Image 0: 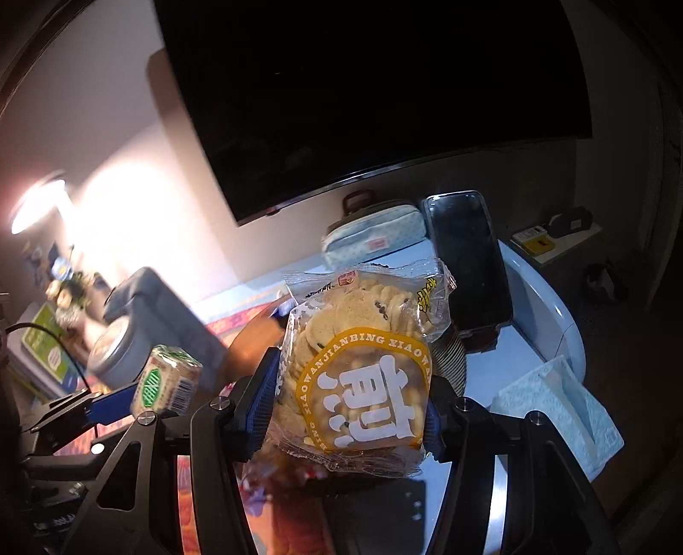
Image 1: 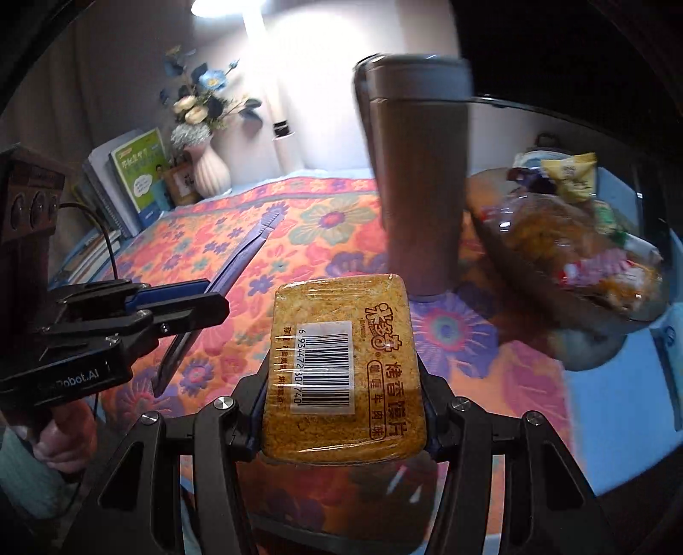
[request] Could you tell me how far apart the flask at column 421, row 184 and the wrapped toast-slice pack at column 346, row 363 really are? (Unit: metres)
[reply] 0.127m
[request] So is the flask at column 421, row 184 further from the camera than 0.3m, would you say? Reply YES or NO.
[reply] NO
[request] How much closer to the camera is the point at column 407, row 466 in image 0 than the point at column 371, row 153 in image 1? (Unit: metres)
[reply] 0.143m
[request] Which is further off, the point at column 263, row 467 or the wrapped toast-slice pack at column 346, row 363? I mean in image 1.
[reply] The point at column 263, row 467
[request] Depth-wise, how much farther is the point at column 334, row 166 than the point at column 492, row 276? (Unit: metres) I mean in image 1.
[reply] 0.328m
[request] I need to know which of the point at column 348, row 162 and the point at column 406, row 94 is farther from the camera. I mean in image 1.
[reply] The point at column 348, row 162
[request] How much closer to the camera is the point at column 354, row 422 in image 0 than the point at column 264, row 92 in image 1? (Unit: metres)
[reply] 0.364m
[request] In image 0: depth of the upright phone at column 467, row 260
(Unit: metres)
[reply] 0.256m
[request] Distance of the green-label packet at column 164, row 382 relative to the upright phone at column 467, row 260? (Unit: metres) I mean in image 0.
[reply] 0.287m
